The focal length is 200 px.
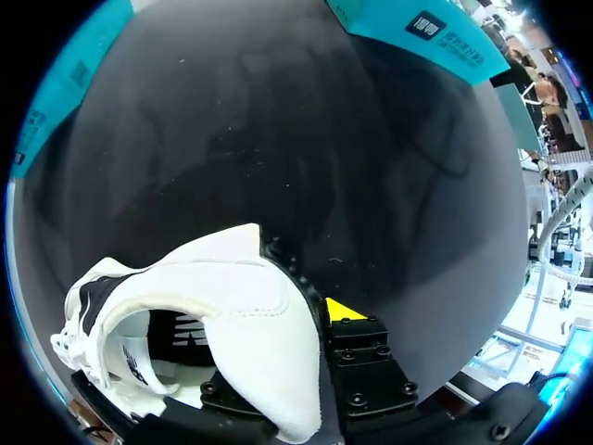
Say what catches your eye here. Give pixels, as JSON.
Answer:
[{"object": "shoe", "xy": [233, 307]}]

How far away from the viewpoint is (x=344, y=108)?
16.5 cm

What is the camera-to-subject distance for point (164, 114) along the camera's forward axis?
0.123 meters

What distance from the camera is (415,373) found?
0.671 ft

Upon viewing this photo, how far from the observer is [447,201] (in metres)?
0.201

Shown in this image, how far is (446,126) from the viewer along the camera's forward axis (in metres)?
0.204

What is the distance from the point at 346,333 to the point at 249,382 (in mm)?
47

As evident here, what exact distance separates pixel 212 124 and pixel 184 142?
2.9 centimetres

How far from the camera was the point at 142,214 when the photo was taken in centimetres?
12.4

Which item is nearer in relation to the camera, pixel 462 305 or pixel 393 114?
pixel 393 114

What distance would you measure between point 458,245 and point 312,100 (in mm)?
253

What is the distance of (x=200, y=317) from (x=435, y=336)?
0.980 feet

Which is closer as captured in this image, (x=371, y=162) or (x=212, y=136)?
(x=212, y=136)

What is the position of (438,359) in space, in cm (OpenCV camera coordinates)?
(21.7, 22.0, 21.8)

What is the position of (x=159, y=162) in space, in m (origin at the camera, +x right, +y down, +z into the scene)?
(-0.131, -0.057, 0.126)

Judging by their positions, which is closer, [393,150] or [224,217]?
[224,217]

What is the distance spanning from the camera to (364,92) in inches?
6.71

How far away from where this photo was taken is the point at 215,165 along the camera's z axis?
0.459 ft
